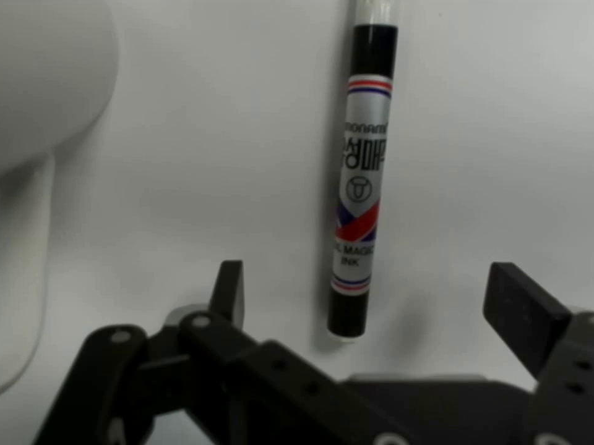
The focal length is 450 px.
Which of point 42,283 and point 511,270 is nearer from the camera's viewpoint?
point 42,283

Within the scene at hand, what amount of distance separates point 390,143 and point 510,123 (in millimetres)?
47

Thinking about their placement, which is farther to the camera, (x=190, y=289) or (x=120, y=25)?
(x=190, y=289)

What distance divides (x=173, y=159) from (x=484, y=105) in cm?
12.0

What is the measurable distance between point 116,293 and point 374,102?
4.96 inches

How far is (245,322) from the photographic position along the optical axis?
7.57 inches

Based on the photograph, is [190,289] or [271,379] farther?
[190,289]

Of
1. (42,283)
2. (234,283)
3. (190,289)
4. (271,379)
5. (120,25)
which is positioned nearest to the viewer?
(271,379)

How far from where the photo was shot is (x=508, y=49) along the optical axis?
170mm

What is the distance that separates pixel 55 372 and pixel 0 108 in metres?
0.15

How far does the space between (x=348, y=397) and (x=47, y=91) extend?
0.09 meters

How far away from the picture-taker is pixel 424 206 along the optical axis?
0.18 metres

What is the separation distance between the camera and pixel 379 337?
20.0cm

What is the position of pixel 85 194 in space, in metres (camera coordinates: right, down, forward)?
(-0.081, -0.011, 0.172)

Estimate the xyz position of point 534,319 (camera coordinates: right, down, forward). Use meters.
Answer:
(0.068, 0.028, 0.132)

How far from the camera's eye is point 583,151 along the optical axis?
0.18 m

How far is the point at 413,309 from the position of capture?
198mm

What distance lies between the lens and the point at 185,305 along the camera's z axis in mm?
188

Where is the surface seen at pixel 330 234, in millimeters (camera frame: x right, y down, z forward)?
(13, 5, 184)

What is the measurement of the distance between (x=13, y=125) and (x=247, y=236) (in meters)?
0.10

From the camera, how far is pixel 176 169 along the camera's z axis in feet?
0.56

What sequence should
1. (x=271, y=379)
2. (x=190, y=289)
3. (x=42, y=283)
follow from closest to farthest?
1. (x=271, y=379)
2. (x=42, y=283)
3. (x=190, y=289)

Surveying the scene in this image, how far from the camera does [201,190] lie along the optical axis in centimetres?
17.5
